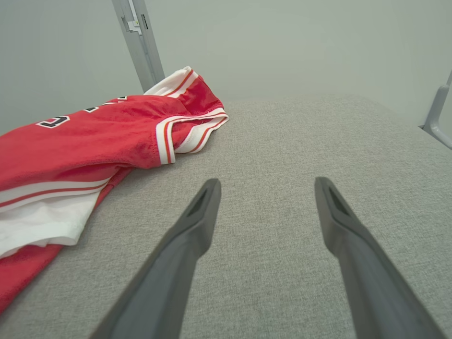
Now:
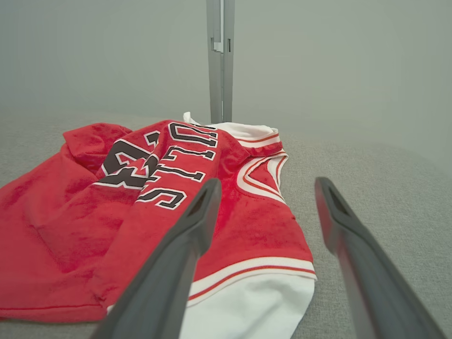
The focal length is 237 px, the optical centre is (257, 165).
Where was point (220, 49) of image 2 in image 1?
[137, 29]
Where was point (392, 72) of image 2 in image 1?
[323, 18]
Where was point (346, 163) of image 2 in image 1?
[285, 119]
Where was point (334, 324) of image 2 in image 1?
[275, 284]
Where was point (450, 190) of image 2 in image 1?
[390, 122]
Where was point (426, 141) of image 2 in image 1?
[372, 82]
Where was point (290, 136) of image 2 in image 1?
[225, 104]
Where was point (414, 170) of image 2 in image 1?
[354, 111]
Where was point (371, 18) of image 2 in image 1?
out of view
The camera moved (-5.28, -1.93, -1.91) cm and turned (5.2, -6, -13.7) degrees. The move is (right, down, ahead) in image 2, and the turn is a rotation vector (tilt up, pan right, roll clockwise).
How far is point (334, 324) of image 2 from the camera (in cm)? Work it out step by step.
Match in image 1: (275, 284)
Lens distortion: small
Without the rotation = (275, 284) rotated by (-5.2, 6, 13.7) degrees = (268, 317)
Disparity in x = 268 − 334 = -66 px
Pixels from centre = 268 − 257 = 11 px
Depth = (focal length × move right − pixels from centre × move ahead) / disparity = (237 × (-5.28) − 11 × (-1.91)) / (-66) = (-1251.36 − (-21.01)) / (-66) = -1230.35 / (-66) = 18.6 cm
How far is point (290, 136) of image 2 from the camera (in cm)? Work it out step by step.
Match in image 1: (225, 104)
Lens distortion: small
Without the rotation = (225, 104) rotated by (-5.2, 6, 13.7) degrees = (263, 124)
Disparity in x = 263 − 290 = -27 px
Pixels from centre = 263 − 257 = 6 px
Depth = (focal length × move right − pixels from centre × move ahead) / disparity = (237 × (-5.28) − 6 × (-1.91)) / (-27) = (-1251.36 − (-11.46)) / (-27) = -1239.9 / (-27) = 45.9 cm
